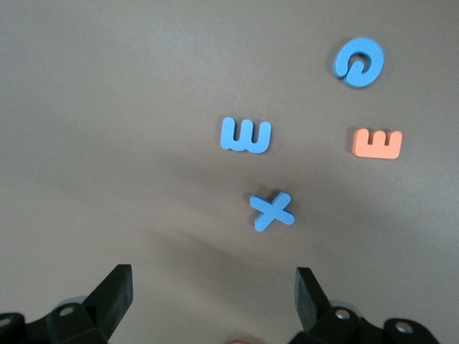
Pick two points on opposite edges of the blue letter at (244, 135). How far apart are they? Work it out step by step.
Real size ≈ 2.3 cm
Endpoints: (243, 149), (247, 120)
Apparent size = sqrt((247 - 243)^2 + (149 - 120)^2) = 29 px
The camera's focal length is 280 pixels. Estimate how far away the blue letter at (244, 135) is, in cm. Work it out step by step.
Distance from the camera = focal length * real size / apparent size = 280 * 2.3 / 29 = 22.2 cm
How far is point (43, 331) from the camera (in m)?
0.100
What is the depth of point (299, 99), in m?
0.209
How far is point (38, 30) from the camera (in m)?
0.218
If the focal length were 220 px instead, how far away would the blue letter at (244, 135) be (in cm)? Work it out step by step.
Distance from the camera = focal length * real size / apparent size = 220 * 2.3 / 29 = 17.4 cm
